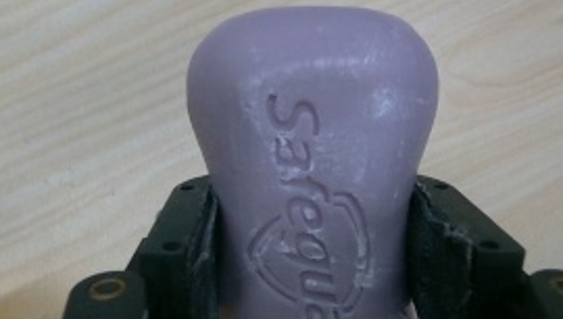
**What's the camera's distance to the spot at <380, 199> in centimeters?**
7.7

**How far back from the lens is the spot at <71, 51> in centimeters?**
20.3

**depth from camera for the spot at <463, 184>
In centimeters, please.**
21.0

**Is the spot at <374, 144> more than 5 centimetres from where the picture was taken?**
Yes

